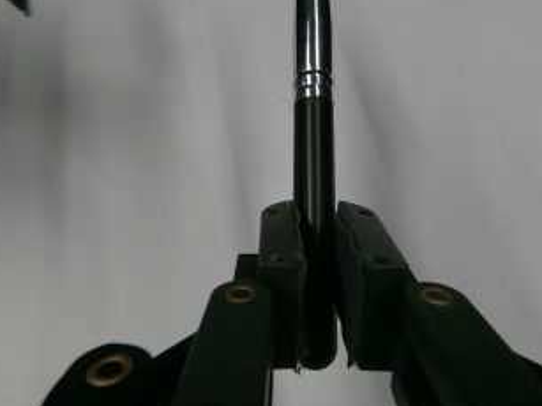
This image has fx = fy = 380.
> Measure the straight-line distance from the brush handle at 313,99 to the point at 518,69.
18.8 cm
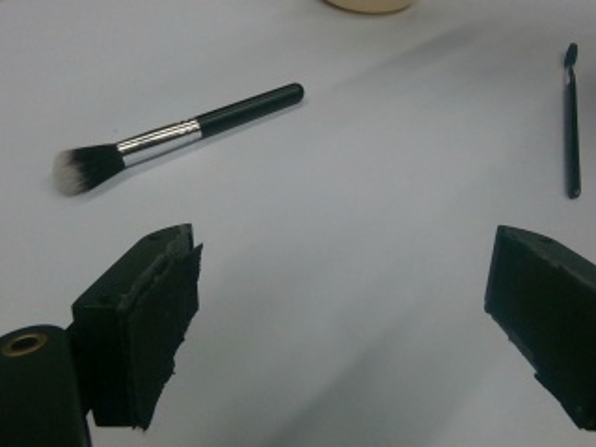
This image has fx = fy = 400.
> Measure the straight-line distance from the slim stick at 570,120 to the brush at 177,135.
24.8 cm
